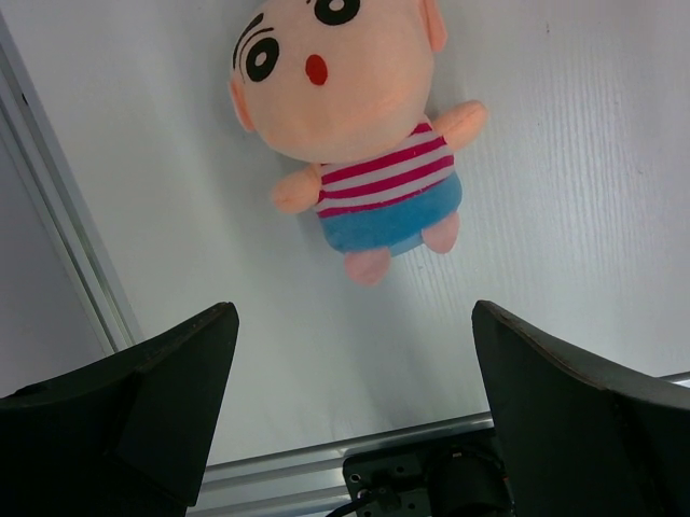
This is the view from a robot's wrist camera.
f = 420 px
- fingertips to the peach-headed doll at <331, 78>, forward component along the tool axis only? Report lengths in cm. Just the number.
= 11.4
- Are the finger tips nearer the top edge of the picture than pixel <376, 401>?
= yes
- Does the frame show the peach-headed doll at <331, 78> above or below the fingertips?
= above
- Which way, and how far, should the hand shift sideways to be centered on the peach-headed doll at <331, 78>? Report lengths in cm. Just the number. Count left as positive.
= +1.1
